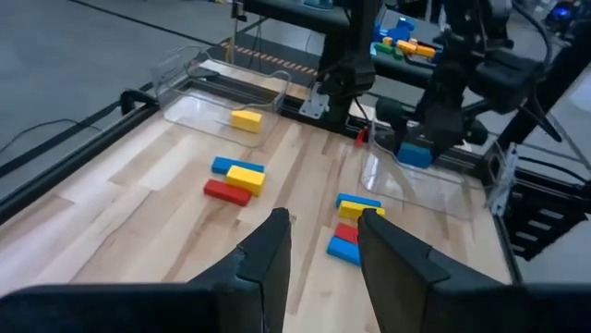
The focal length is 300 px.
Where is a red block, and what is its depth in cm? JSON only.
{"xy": [223, 191], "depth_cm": 49.1}
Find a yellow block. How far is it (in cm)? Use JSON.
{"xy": [245, 178], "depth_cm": 49.9}
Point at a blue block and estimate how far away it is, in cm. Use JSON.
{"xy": [342, 249], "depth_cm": 44.7}
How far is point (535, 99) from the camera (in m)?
0.545
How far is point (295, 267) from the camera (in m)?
0.427
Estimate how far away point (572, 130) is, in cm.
296.2
